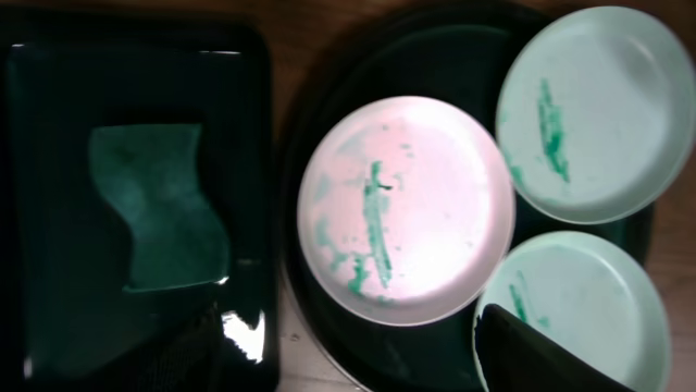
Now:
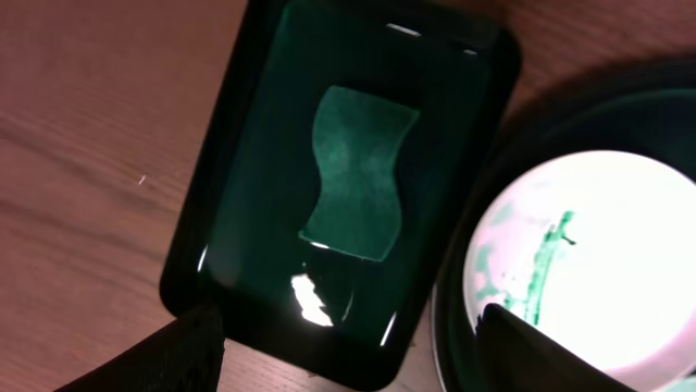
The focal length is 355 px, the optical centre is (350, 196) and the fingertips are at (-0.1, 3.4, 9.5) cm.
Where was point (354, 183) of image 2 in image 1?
[161, 215]
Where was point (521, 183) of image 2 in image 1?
[321, 155]
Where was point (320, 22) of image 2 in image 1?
[54, 66]
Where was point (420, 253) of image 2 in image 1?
[262, 253]
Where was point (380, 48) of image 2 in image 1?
[127, 74]
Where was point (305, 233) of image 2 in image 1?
[131, 286]
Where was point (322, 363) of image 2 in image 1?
out of view
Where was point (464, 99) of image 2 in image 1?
[241, 98]
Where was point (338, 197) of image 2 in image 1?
[151, 236]
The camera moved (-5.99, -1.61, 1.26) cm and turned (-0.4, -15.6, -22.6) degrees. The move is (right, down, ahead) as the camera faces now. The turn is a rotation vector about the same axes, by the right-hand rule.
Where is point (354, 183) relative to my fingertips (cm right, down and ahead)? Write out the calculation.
In image 1: (161, 215)
Lens distortion: small
With the camera's turn undone = (161, 215) rotated by (0.4, 15.6, 22.6) degrees = (276, 162)
Shift in x = 276 - 354 = -78 px
Pixels from centre = 276 - 350 = -74 px
Depth = (focal length × move right - pixels from centre × move ahead) / shift = (355 × (-5.99) - (-74) × 1.26) / (-78) = (-2126.45 - (-93.24)) / (-78) = -2033.21 / (-78) = 26.1 cm
Right of the camera = (x - centre x) × depth / focal length = (354 - 350) × 26.1 / 355 = 0.3 cm
Down from the camera = (y - centre y) × depth / focal length = (183 - 196) × 26.1 / 355 = -1.0 cm
Offset = (right, down, depth) - fingertips = (0.3, -1.0, 26.1) - (-0.1, 3.4, 9.5) = (0.4, -4.4, 16.6) cm
Is that point where the fingertips would close? no
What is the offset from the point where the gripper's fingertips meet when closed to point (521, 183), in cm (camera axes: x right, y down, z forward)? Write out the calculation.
In image 1: (321, 155)
Lens distortion: small
With the camera's turn undone = (321, 155) rotated by (0.4, 15.6, 22.6) degrees = (435, 163)
Shift in x = 435 - 521 = -86 px
Pixels from centre = 435 - 350 = 85 px
Depth = (focal length × move right - pixels from centre × move ahead) / shift = (355 × (-5.99) - 85 × 1.26) / (-86) = (-2126.45 - 107.1) / (-86) = -2233.55 / (-86) = 26.0 cm
Right of the camera = (x - centre x) × depth / focal length = (521 - 350) × 26.0 / 355 = 12.5 cm
Down from the camera = (y - centre y) × depth / focal length = (183 - 196) × 26.0 / 355 = -1.0 cm
Offset = (right, down, depth) - fingertips = (12.5, -1.0, 26.0) - (-0.1, 3.4, 9.5) = (12.6, -4.4, 16.5) cm
Is that point where the fingertips would close? no
